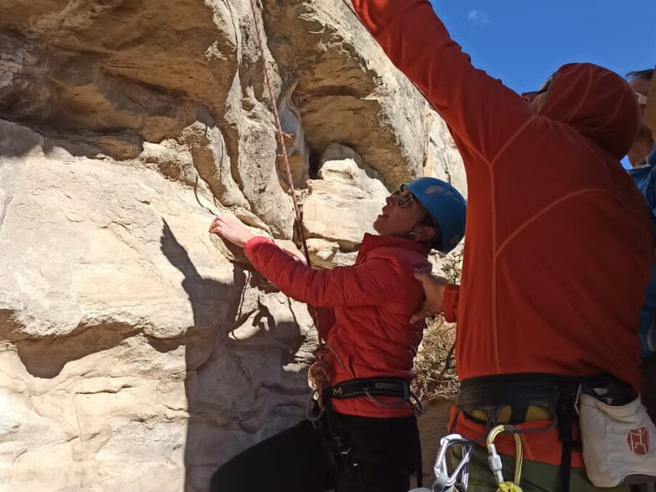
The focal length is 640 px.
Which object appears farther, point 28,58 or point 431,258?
point 431,258

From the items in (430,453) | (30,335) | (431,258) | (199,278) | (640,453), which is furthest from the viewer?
(431,258)

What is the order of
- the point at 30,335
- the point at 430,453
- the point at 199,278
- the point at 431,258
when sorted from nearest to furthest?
the point at 30,335 < the point at 199,278 < the point at 430,453 < the point at 431,258

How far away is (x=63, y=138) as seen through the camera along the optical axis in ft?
10.2

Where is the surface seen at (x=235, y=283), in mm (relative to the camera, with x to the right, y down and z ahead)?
(-477, 192, 3328)

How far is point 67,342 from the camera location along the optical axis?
2678mm

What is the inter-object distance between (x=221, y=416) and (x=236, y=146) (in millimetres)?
1591

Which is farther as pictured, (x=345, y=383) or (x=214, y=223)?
(x=214, y=223)

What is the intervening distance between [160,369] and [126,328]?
0.87 ft

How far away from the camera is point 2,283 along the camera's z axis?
246 centimetres

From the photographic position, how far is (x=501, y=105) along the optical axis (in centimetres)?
178

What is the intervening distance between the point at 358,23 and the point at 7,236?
3.22 meters

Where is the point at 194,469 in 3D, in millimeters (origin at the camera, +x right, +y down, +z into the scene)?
(-604, 1007, 2905)

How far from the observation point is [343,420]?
8.93ft

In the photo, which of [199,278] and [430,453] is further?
[430,453]

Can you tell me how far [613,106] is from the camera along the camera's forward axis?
76.5 inches

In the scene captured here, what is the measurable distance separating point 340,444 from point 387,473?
8.8 inches

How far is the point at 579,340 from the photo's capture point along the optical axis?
1711 mm

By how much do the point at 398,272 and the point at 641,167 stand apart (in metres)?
1.08

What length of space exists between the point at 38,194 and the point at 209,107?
46.5 inches

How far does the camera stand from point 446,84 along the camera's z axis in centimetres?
181

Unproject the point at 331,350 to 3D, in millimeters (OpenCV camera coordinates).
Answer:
(14, 455, 2793)

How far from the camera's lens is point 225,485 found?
275 centimetres
